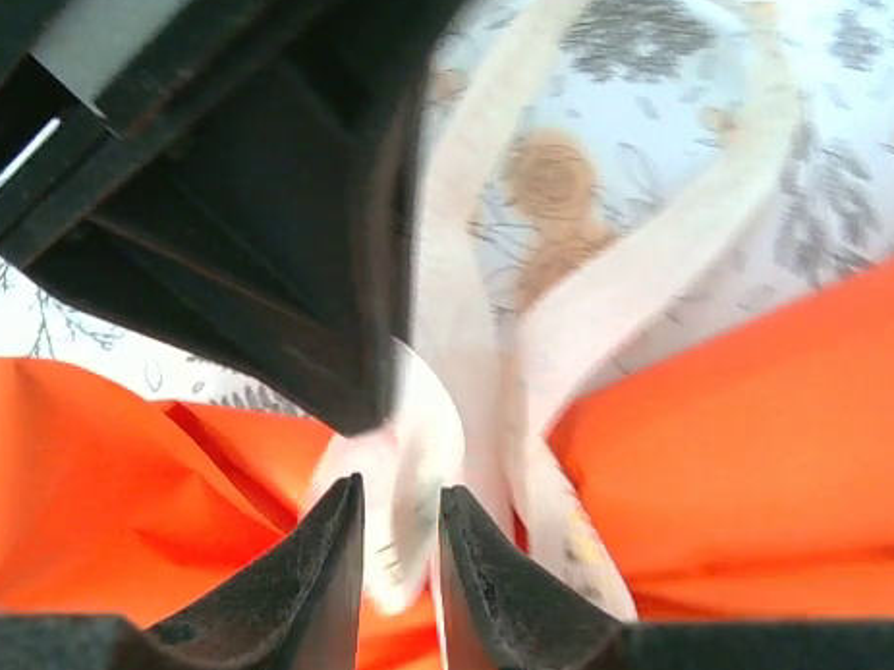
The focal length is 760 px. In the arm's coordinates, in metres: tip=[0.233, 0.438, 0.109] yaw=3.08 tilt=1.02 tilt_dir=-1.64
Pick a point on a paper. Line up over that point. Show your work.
Paper: pixel (794, 427)
Spot straight below the gripper: (400, 501)
Gap right in the image ~ 0.093 m
Gap up in the image ~ 0.018 m
Image right, in the arm's axes = (cos(yaw), sin(yaw)) = (cos(3.08), sin(3.08)) = (-0.998, 0.062)
Image up, in the arm's axes = (-sin(yaw), cos(yaw)) = (-0.062, -0.998)
Move = gap right * image right + gap up * image up = 0.093 * (-0.998, 0.062) + 0.018 * (-0.062, -0.998) = (-0.094, -0.012) m
New position = tip + move = (0.233, 0.438) + (-0.094, -0.012) = (0.139, 0.426) m
Distance to move = sqrt((-0.094)**2 + (-0.012)**2) = 0.095 m
Already lined up (within 0.02 m)? 0.095 >= 0.02, so no
